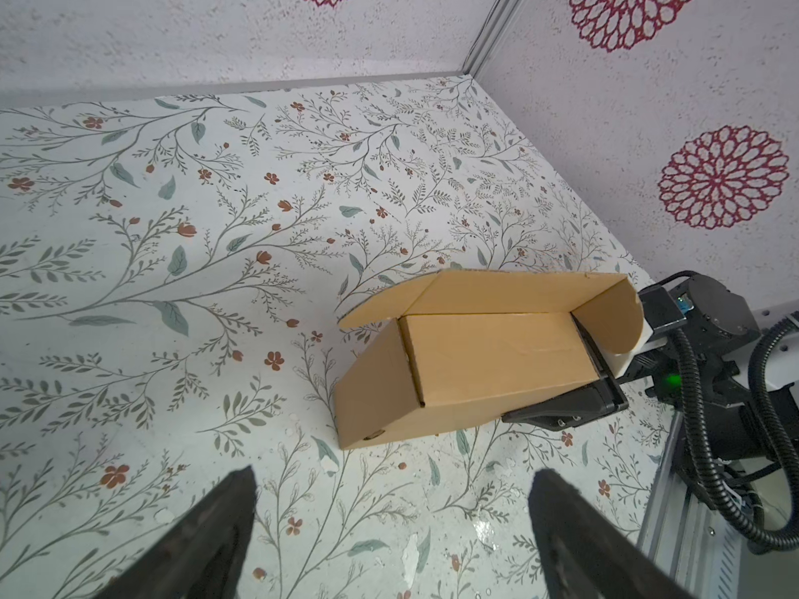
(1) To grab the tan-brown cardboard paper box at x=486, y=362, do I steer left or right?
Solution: I'm going with right.
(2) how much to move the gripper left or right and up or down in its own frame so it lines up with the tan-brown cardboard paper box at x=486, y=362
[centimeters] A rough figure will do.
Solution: The gripper should go 5 cm right and 3 cm down.
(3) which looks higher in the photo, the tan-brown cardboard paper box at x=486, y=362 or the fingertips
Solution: In the photo, the tan-brown cardboard paper box at x=486, y=362 appears higher than the fingertips.
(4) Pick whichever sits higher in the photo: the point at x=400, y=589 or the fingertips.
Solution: The fingertips are higher in the photo.
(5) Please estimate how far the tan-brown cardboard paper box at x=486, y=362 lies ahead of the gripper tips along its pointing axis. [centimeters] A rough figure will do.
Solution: Around 10 cm to go.
